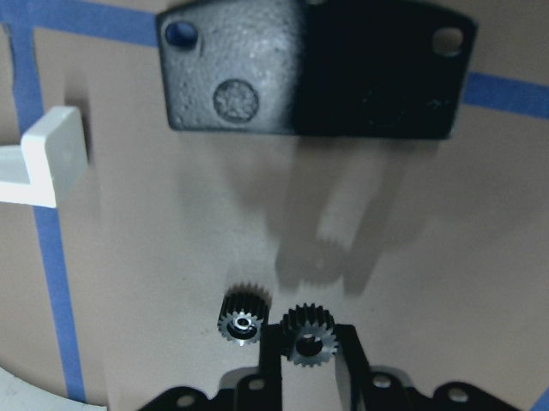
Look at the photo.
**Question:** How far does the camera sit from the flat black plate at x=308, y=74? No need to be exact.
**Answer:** Approx. 116 mm

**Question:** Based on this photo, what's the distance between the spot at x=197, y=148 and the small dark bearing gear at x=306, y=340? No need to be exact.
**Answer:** Approx. 83 mm

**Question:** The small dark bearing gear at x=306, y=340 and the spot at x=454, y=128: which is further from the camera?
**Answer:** The small dark bearing gear at x=306, y=340

